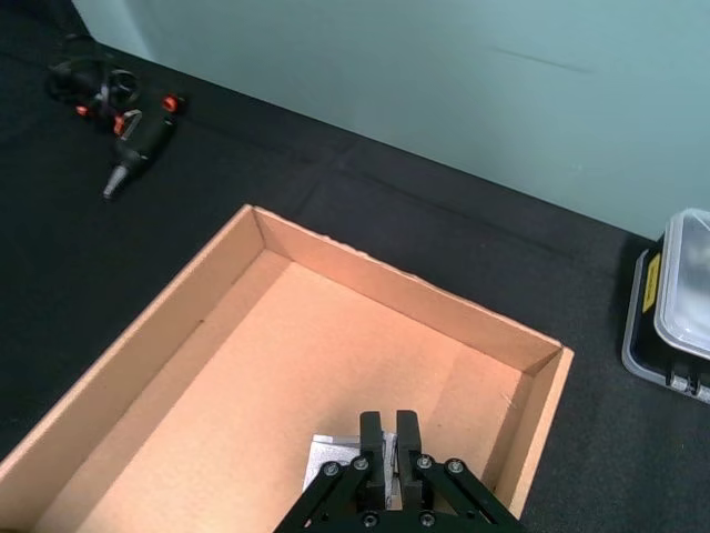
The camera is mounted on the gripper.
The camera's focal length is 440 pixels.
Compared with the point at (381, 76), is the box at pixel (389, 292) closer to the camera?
yes
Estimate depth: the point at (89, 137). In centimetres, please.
Roughly 37.5 cm.
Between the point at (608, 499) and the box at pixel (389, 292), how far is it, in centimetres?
Straight line: 15.1 cm.
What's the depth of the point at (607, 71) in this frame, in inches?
I'd say 19.0 in.
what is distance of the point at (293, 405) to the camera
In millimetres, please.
Estimated at 239 mm.
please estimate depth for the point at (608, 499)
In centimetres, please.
Depth: 21.2 cm.
